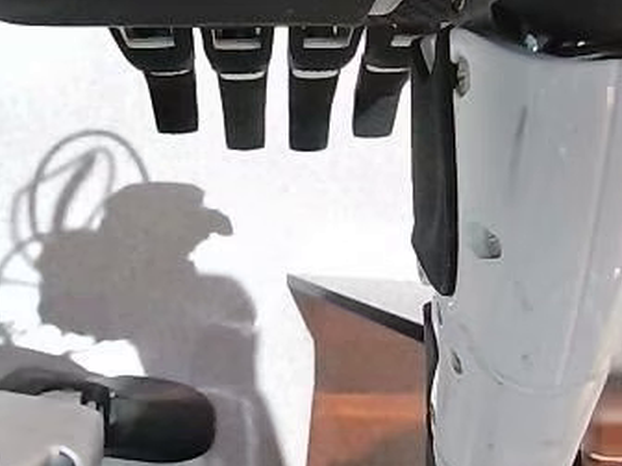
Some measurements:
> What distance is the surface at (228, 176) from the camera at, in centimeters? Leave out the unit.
56.3
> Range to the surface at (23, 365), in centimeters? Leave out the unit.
48.6
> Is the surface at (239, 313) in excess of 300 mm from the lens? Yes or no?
yes
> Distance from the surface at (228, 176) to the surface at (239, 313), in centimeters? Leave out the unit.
12.8
